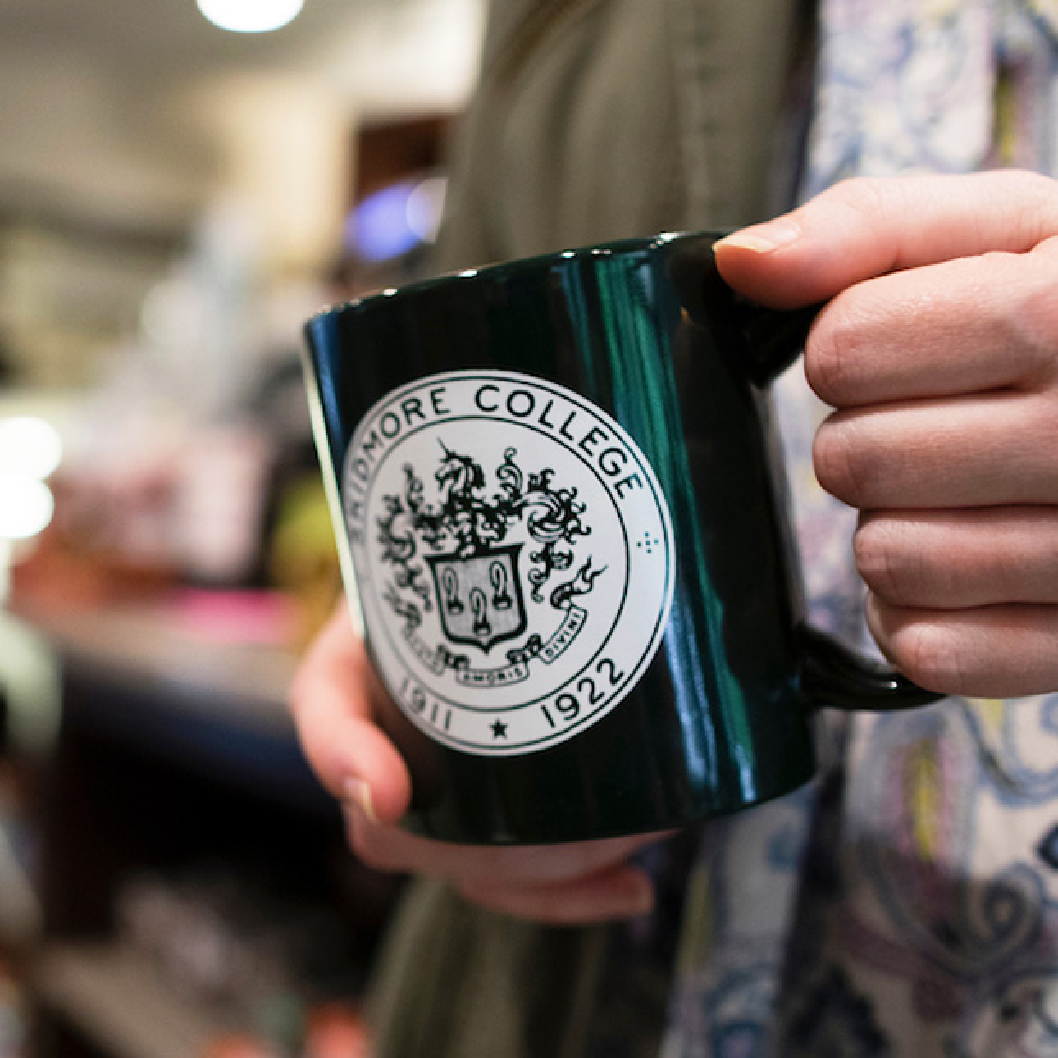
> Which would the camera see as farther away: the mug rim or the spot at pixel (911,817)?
That's the spot at pixel (911,817).
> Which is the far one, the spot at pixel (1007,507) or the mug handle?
I'd go with the mug handle.
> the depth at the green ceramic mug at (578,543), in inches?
I'd estimate 9.5 inches.
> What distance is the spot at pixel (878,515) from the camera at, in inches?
Around 9.0 inches.
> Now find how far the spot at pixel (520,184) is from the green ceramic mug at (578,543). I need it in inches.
About 5.1 inches apart.
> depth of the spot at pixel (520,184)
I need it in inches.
It's about 13.5 inches away.
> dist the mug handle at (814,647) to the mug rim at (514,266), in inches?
3.4 inches
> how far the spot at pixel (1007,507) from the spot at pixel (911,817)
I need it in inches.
That's roughly 3.4 inches.
